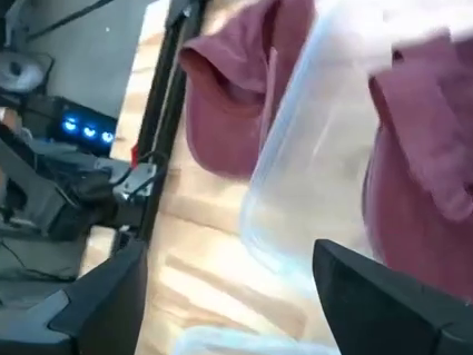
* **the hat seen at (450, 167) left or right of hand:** right
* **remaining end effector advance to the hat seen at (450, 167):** 128 mm
